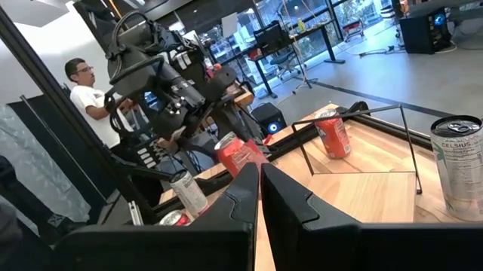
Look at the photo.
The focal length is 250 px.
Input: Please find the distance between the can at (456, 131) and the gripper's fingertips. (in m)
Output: Roughly 0.325 m.
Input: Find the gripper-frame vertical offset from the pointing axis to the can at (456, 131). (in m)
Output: 0.047 m down.
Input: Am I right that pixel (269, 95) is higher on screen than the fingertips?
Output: Yes.
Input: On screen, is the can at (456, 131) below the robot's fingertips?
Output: No.
